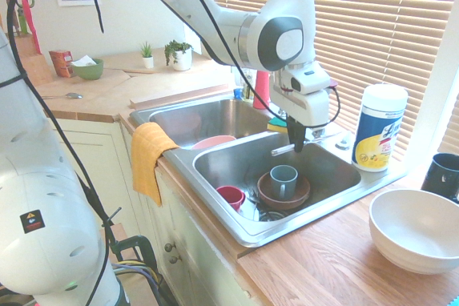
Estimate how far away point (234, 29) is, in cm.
54.5
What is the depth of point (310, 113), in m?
0.621
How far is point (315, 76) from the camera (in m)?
0.607
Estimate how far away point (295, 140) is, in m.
0.748
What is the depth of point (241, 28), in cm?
53.5
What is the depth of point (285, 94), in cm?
70.2
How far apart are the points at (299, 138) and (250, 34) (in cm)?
28.3
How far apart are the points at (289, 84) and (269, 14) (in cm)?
14.2
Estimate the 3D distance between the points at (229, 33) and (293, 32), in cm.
11.2
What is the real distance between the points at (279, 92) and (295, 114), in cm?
7.7
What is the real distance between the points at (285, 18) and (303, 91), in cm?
13.0
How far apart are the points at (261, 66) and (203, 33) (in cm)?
12.2
